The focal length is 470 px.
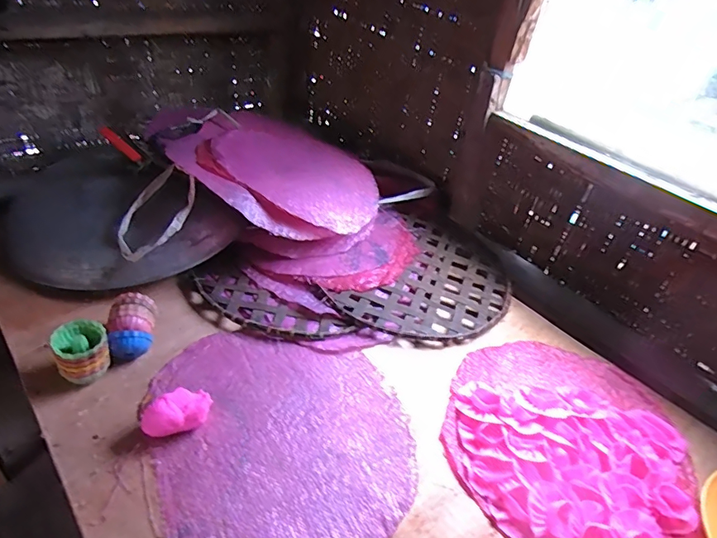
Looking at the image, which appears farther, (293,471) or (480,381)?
(480,381)

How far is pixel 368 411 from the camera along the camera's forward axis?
0.657m

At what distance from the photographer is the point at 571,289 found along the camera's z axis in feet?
3.283

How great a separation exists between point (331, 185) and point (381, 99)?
18.90 inches

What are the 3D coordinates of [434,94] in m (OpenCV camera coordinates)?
(0.172, -0.397, 1.092)

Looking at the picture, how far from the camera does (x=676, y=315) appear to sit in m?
0.862

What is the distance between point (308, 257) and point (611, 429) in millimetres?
532

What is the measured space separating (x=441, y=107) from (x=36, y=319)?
2.951ft

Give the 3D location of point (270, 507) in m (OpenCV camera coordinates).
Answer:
(-0.102, 0.273, 0.538)

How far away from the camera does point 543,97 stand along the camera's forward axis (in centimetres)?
89.1

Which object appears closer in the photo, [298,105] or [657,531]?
[657,531]

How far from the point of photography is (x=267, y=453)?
1.916 ft

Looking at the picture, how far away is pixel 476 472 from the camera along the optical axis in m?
0.606

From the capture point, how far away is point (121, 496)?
0.518 m

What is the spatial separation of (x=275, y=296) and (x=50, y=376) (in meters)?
0.343

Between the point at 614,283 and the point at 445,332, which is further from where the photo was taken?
the point at 614,283

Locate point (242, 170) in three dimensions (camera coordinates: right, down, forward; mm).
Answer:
(-206, -174, 831)

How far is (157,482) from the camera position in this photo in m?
0.537

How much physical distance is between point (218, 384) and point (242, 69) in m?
1.105

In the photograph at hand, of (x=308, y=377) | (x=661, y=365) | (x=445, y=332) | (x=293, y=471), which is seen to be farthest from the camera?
(x=661, y=365)

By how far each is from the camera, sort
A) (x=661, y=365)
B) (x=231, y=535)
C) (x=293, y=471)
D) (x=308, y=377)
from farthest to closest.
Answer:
(x=661, y=365), (x=308, y=377), (x=293, y=471), (x=231, y=535)

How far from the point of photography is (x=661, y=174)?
75.3 centimetres

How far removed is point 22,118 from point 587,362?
52.01 inches
